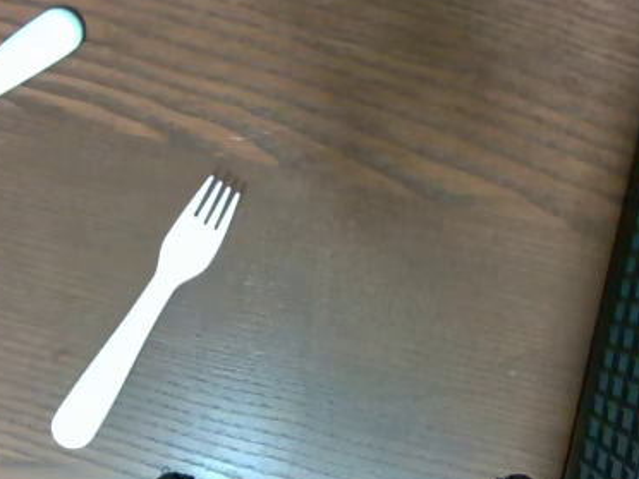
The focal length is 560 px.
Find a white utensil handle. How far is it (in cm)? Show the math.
Position in the image: (86, 406)
Endpoints: (62, 445), (160, 282)
Apparent span = sqrt((160 - 62)**2 + (445 - 282)**2) = 190 px
True span ~ 10.2 cm
Depth = focal length * true span / apparent span = 560 * 10.2 / 190 = 30.1 cm
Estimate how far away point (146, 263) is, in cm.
29.4
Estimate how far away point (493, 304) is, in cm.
30.4
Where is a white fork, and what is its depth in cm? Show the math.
Position in the image: (193, 239)
Endpoints: (65, 445), (228, 185)
Apparent span = sqrt((228 - 65)**2 + (445 - 185)**2) = 307 px
True span ~ 16.3 cm
Depth = focal length * true span / apparent span = 560 * 16.3 / 307 = 29.7 cm
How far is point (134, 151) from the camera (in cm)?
29.1
